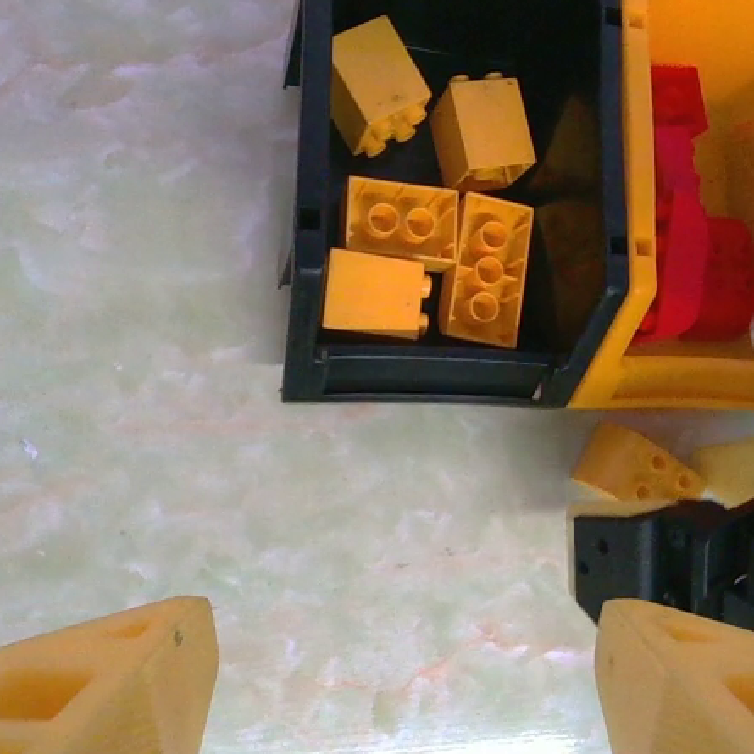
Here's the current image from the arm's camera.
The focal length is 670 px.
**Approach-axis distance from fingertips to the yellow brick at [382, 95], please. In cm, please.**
22.4 cm

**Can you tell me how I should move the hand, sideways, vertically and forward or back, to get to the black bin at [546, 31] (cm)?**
5.6 cm to the right, 6.6 cm up, 24.6 cm forward

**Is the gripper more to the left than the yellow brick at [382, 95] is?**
No

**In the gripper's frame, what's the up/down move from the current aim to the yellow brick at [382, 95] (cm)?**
4.3 cm up

